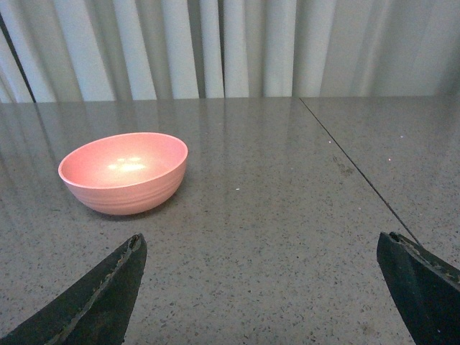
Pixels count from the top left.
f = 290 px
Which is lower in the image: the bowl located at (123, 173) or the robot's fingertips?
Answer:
In the image, the robot's fingertips appear lower than the bowl located at (123, 173).
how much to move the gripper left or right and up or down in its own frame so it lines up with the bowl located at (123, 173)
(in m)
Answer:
Shift 0.146 m to the left and 0.112 m down.
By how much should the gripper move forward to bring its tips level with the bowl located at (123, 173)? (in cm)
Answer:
I'd say 24.4 cm.
